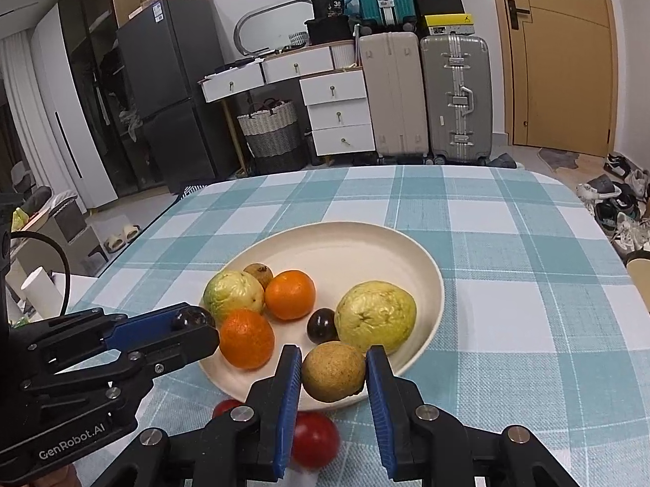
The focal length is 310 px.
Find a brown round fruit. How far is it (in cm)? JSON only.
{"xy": [333, 371], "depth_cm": 10.8}
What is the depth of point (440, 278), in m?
0.21
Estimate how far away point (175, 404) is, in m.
0.20
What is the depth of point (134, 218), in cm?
226.6
